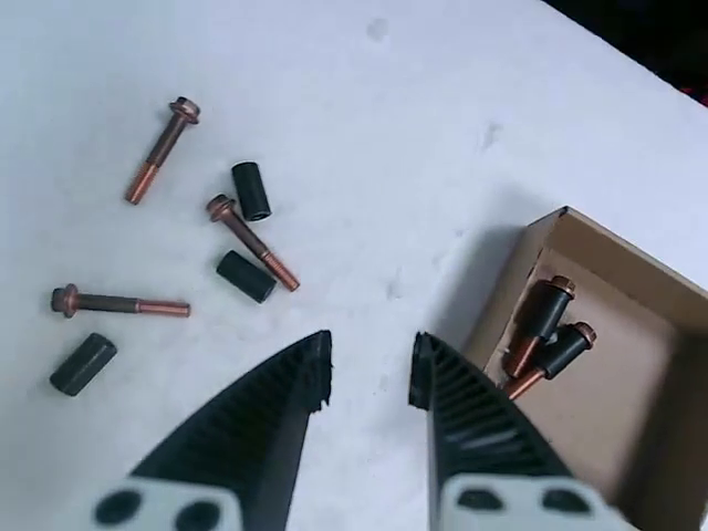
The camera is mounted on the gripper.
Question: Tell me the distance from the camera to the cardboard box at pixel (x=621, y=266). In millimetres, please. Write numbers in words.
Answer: three hundred fifteen millimetres

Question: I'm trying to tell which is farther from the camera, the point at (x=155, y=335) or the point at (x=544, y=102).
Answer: the point at (x=544, y=102)

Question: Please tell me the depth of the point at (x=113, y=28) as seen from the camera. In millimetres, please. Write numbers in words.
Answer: three hundred twenty-four millimetres

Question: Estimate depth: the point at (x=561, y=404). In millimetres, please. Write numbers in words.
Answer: three hundred twenty-four millimetres

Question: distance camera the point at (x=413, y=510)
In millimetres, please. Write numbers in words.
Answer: two hundred ninety-nine millimetres

